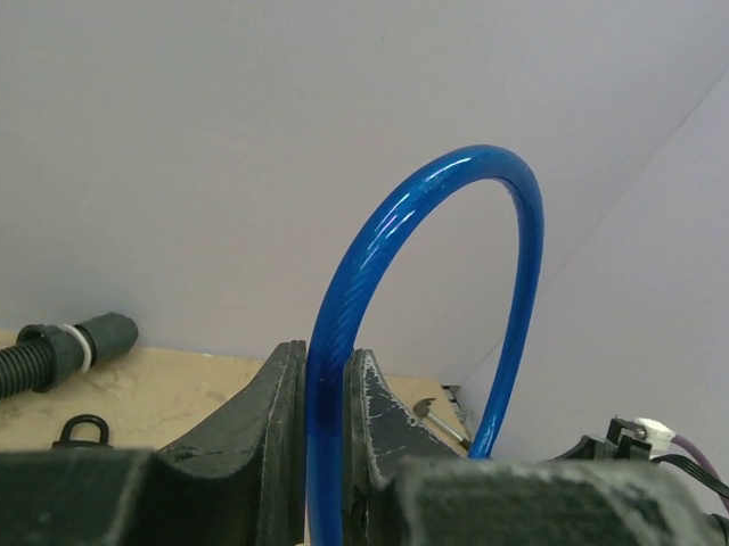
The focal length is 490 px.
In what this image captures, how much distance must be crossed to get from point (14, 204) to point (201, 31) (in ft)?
0.804

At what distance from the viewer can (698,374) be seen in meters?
0.586

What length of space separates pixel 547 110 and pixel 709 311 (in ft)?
1.010

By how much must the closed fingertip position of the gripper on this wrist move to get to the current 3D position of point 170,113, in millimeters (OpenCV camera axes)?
(-173, -176, 310)

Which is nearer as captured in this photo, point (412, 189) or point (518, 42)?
point (412, 189)

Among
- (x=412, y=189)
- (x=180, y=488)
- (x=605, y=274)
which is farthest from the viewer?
(x=605, y=274)

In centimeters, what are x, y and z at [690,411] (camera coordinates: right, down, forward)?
(38.6, 16.4, 58.3)

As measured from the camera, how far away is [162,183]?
495mm

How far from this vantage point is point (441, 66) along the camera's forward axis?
1.685 feet

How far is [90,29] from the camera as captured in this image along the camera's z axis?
0.398m

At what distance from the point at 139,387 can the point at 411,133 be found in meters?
0.422

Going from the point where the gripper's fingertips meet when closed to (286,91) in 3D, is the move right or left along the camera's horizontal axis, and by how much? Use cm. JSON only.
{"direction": "left", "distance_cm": 6.6}

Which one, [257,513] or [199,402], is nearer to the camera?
[257,513]

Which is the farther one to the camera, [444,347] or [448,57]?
[444,347]

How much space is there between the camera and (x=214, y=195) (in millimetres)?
522

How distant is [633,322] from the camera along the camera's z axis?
0.662m

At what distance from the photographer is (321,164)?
0.540 metres

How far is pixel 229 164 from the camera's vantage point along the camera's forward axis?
506mm

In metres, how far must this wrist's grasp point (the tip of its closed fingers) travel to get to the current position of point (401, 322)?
0.599

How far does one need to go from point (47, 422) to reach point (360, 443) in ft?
1.695

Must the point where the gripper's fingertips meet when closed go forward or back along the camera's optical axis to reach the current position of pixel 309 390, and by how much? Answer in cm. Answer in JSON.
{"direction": "back", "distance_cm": 1.8}

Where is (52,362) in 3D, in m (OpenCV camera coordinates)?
(-0.305, 0.087, 0.469)

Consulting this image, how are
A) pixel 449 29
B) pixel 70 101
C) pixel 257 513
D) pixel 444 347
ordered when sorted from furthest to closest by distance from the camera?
pixel 444 347 > pixel 449 29 > pixel 70 101 > pixel 257 513

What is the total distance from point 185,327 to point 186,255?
11.0 cm

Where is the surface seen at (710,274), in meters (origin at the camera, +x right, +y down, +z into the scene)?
(0.417, 0.002, 0.598)

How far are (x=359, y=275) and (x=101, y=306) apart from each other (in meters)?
0.525

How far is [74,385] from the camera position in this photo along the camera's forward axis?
0.517 meters
